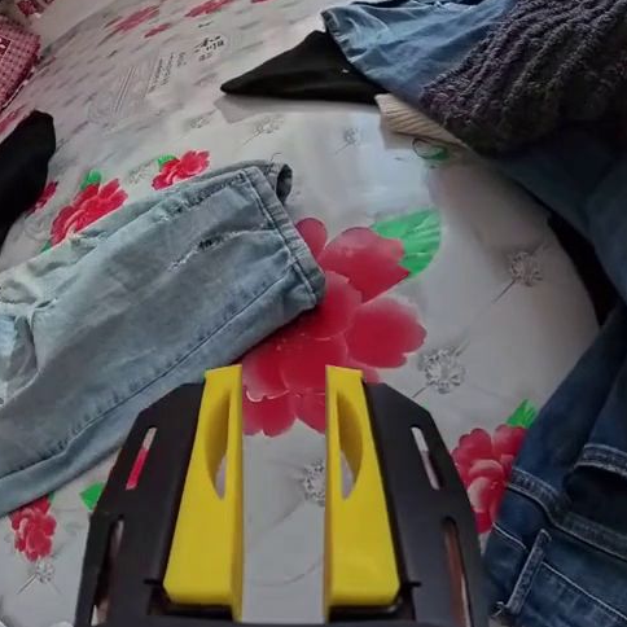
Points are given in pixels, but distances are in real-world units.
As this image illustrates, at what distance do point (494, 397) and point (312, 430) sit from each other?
16.2 centimetres

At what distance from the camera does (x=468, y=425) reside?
283 millimetres

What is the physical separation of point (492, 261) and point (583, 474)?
0.212 meters

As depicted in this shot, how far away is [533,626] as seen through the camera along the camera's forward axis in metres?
0.182

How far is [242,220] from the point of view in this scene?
1.236 ft

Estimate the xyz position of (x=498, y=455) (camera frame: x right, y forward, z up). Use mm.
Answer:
(156, 267, -110)

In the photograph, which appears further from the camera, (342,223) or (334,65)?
(334,65)

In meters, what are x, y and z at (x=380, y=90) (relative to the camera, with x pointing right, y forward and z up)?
(0.103, 0.488, 0.328)

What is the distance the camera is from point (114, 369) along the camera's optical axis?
14.09 inches

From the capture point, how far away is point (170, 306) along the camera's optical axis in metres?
0.365

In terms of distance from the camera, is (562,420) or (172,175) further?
(172,175)

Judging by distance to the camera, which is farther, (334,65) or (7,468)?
(334,65)

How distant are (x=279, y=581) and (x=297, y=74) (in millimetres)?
682

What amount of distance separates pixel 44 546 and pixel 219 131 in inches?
25.61

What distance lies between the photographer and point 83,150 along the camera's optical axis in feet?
2.193

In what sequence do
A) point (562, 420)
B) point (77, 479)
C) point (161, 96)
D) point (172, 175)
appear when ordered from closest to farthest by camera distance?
point (562, 420) < point (77, 479) < point (172, 175) < point (161, 96)

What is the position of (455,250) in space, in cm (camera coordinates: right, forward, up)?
(14.4, 36.1, 6.6)

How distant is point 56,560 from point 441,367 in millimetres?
475

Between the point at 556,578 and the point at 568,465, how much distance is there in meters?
0.088

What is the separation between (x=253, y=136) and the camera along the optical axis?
0.522 m

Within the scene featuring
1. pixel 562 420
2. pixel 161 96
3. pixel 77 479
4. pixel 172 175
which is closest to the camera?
pixel 562 420

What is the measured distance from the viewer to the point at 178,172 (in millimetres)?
527

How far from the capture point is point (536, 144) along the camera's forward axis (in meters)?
0.301
